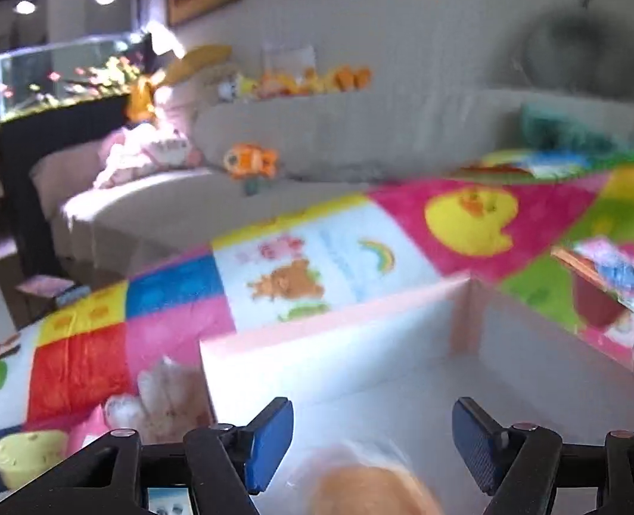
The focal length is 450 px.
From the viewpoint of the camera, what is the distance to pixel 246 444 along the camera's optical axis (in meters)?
0.10

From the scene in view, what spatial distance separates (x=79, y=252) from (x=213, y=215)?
2.293ft

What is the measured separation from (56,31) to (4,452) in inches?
133.96

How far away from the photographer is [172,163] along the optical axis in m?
1.77

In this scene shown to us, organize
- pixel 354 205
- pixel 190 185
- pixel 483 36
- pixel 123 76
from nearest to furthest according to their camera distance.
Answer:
1. pixel 354 205
2. pixel 483 36
3. pixel 190 185
4. pixel 123 76

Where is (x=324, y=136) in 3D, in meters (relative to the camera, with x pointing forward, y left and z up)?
(1.361, -0.018, 0.379)

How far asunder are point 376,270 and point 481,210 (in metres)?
0.16

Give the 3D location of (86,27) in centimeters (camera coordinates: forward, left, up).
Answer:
(233.5, 153.6, 151.2)

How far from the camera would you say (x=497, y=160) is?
2.057 feet

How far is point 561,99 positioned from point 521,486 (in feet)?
3.36

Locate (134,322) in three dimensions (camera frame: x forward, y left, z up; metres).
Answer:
(0.373, 0.164, -0.054)

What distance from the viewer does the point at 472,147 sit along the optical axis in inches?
40.27

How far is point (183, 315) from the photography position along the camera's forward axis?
37.9 centimetres

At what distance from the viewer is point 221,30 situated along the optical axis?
1895 millimetres

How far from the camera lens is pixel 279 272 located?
42.2cm

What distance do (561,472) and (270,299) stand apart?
33.0 cm

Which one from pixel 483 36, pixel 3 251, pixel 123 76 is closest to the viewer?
pixel 483 36

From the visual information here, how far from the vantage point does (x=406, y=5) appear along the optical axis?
4.119 ft

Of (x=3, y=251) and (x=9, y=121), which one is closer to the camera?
(x=9, y=121)

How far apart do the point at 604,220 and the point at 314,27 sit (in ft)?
4.82

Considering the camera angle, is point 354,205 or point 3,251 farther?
point 3,251

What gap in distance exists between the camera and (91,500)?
0.207ft
